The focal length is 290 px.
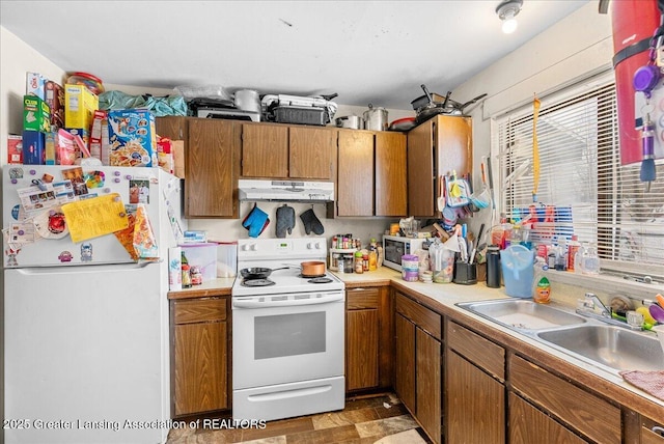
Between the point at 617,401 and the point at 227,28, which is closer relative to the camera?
the point at 617,401

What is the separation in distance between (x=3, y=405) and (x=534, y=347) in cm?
262

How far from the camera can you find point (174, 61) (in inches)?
80.2

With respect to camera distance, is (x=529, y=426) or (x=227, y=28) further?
(x=227, y=28)

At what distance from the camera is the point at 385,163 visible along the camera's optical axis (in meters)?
2.61

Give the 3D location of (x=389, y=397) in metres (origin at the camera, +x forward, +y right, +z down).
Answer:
(2.19, 0.43, 1.32)

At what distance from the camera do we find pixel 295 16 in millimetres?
1586

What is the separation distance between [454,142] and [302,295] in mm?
1622

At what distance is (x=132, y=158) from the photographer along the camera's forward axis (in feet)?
5.67

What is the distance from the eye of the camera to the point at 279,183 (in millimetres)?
2307

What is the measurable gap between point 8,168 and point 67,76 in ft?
3.63

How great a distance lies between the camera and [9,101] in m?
1.69

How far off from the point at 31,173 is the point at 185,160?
87 centimetres

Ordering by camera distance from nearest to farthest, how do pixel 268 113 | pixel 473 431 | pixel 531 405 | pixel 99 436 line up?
1. pixel 531 405
2. pixel 473 431
3. pixel 99 436
4. pixel 268 113

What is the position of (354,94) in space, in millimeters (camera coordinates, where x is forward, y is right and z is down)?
(2613, 199, -1133)

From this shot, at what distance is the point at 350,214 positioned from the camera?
101 inches

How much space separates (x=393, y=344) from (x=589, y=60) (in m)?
2.06

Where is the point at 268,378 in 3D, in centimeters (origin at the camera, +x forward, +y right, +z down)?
(193, -42, 103)

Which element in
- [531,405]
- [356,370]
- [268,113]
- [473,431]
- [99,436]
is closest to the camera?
[531,405]

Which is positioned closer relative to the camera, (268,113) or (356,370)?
(356,370)

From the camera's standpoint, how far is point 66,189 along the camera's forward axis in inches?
61.2

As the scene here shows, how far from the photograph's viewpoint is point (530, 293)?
1657 millimetres

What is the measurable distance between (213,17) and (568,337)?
2.31 meters
